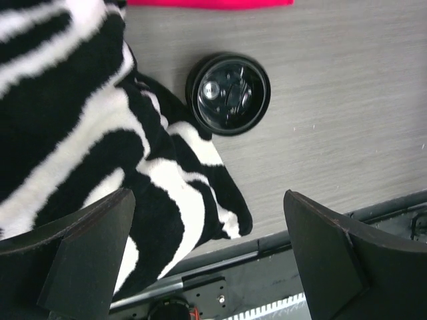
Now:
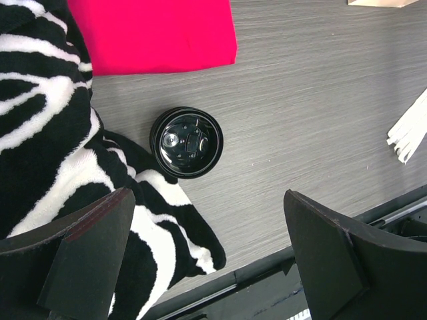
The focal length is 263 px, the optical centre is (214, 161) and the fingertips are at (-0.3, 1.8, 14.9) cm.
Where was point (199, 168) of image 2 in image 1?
[238, 126]
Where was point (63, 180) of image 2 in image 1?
[88, 121]
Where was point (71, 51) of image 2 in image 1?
out of view
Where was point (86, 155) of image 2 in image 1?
[116, 94]
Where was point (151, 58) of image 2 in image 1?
out of view
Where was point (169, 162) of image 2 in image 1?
[206, 115]
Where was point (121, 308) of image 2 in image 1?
[144, 266]
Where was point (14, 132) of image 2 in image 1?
[32, 55]
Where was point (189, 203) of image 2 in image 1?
[221, 163]
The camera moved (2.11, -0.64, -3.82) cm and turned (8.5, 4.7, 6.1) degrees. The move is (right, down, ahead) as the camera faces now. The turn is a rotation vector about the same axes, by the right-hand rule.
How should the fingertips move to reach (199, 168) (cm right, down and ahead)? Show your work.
Same point in image 1: (238, 126)
Lens distortion: small
Corrected for the turn = (238, 126) rotated by (-8.5, -4.7, -6.1) degrees = (215, 164)
Shift in x = 215 - 199 = 16 px
Pixels from centre = 215 - 214 = 1 px
Depth = (focal length × move right - pixels from centre × move ahead) / shift = (263 × 2.11 - 1 × (-3.82)) / 16 = (554.93 - (-3.82)) / 16 = 558.75 / 16 = 34.9 cm
Right of the camera = (x - centre x) × depth / focal length = (199 - 214) × 34.9 / 263 = -2.0 cm
Down from the camera = (y - centre y) × depth / focal length = (168 - 161) × 34.9 / 263 = 0.9 cm
Offset = (right, down, depth) - fingertips = (-2.0, 0.9, 34.9) - (-0.3, 1.8, 14.9) = (-1.7, -0.9, 20.0) cm
Would the fingertips close on that exact spot? no
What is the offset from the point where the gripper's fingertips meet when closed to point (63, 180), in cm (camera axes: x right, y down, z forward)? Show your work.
Same point in image 1: (88, 121)
Lens distortion: small
Corrected for the turn = (88, 121) rotated by (-8.5, -4.7, -6.1) degrees = (60, 175)
Shift in y = 175 - 180 = -5 px, too small to triangulate
Depth by eye ≈ 20.6 cm
Right of the camera ≈ -12.0 cm
Down from the camera ≈ 1.5 cm
Offset = (right, down, depth) - fingertips = (-12.0, 1.5, 20.6) - (-0.3, 1.8, 14.9) = (-11.7, -0.3, 5.7) cm
Would the fingertips close on that exact spot? no
